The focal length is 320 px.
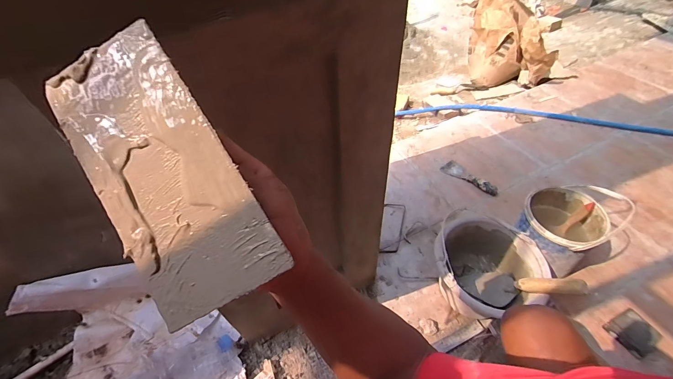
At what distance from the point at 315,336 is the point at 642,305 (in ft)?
2.893

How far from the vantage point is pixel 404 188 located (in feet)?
3.477

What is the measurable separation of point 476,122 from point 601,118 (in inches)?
17.82

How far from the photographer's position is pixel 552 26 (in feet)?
5.986

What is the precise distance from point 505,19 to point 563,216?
92.7cm

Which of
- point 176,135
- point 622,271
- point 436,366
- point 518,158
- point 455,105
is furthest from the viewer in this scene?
point 455,105

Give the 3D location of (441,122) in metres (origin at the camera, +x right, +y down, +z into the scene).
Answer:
(0.425, -0.272, 1.312)

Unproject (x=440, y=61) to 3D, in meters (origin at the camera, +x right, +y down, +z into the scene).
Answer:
(0.611, -0.750, 1.899)

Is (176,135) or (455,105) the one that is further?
(455,105)

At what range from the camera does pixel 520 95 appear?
1.346 m

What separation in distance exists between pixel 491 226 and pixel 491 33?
3.366 ft

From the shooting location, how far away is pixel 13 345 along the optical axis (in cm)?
69.8

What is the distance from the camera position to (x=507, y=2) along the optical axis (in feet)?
4.422

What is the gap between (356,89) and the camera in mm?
409

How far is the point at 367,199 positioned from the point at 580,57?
159.4cm

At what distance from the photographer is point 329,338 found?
0.312 meters

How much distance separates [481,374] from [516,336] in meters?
0.216

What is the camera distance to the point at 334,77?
0.382m

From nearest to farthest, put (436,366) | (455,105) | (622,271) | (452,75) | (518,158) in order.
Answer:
(436,366) → (622,271) → (518,158) → (455,105) → (452,75)

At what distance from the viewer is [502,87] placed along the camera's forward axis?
1.427 metres

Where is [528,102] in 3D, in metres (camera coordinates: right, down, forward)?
(0.776, -0.352, 1.308)

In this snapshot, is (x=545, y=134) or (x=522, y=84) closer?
(x=545, y=134)

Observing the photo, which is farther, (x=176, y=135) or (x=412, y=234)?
(x=412, y=234)
